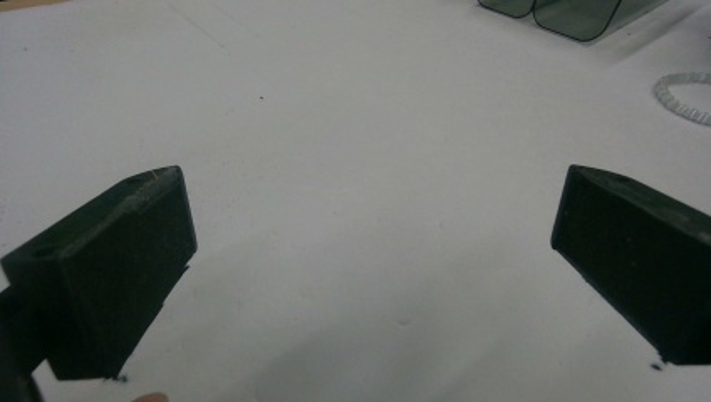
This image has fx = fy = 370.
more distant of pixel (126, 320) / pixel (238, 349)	pixel (238, 349)
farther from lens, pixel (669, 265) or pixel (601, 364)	pixel (601, 364)
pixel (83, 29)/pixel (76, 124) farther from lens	pixel (83, 29)
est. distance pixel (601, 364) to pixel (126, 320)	13.8 centimetres
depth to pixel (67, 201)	15.8 centimetres
